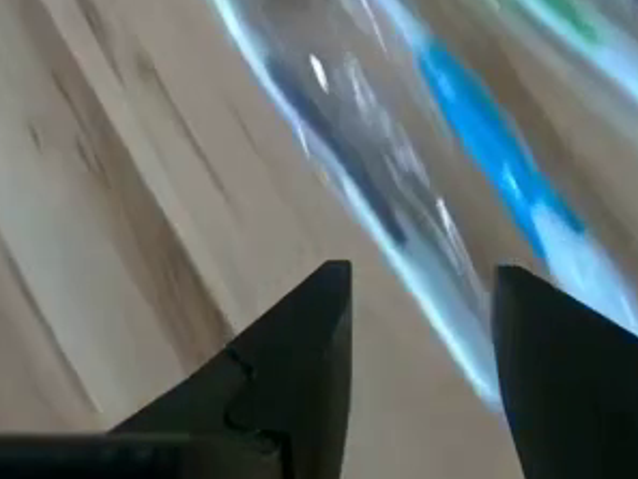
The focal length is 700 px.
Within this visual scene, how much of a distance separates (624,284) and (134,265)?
128 mm

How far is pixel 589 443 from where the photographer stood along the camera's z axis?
0.07m

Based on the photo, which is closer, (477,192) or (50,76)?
(477,192)

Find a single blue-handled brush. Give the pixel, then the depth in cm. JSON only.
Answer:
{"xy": [480, 140], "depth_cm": 17.5}

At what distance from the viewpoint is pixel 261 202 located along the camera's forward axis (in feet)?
0.62

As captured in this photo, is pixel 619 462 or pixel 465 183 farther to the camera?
pixel 465 183

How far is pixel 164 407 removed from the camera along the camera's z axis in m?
0.07

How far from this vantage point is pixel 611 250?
0.550 ft

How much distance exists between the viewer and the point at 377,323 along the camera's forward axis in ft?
0.59

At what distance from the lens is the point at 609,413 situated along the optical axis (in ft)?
0.22

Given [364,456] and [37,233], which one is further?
[37,233]

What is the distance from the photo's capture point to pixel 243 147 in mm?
189

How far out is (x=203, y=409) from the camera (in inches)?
2.57

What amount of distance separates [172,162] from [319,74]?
0.154 feet

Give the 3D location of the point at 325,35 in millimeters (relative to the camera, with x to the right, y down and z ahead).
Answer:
(2, -55, 185)

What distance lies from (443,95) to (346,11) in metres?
0.04

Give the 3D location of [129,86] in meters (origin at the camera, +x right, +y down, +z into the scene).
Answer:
(-0.053, -0.043, 0.197)

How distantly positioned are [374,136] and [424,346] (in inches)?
2.19
